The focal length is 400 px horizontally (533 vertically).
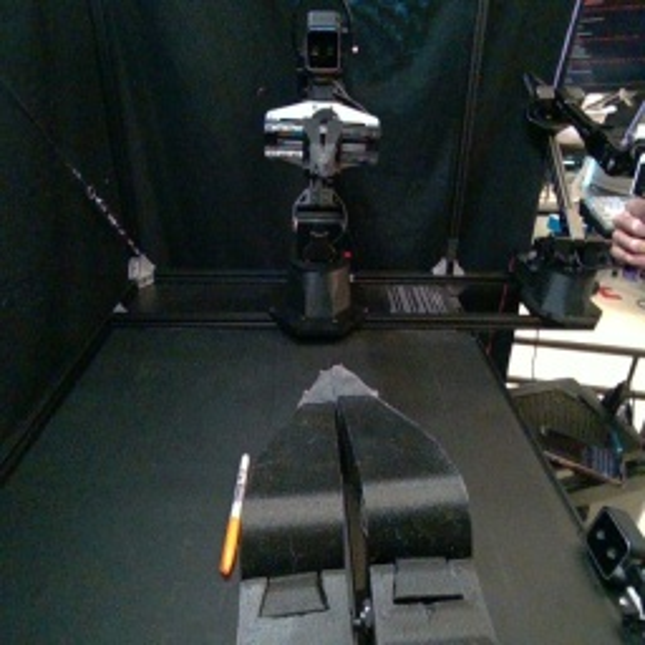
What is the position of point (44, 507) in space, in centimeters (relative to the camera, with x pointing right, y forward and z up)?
(-34.8, 48.7, -16.9)

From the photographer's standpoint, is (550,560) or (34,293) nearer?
(550,560)

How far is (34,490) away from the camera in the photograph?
505 millimetres

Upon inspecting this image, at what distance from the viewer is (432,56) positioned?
0.837 metres

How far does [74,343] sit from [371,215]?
2.139 feet

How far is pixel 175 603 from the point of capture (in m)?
0.409

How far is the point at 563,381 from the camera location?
100.9cm

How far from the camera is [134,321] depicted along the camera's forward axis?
2.604 ft

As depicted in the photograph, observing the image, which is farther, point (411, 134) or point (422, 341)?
point (411, 134)

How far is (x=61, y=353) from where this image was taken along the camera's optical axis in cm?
66.5

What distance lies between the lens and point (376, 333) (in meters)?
0.796

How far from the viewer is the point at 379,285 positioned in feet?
3.156

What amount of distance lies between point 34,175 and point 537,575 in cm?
80.5

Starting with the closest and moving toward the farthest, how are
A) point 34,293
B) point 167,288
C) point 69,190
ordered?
point 34,293, point 69,190, point 167,288

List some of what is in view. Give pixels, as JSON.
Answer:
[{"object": "pen", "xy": [238, 515]}]

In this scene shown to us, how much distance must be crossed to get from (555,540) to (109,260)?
2.807 feet

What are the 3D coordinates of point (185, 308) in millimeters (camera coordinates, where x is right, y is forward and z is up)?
(-296, 850, 30)

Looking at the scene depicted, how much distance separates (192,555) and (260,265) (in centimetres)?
61.5
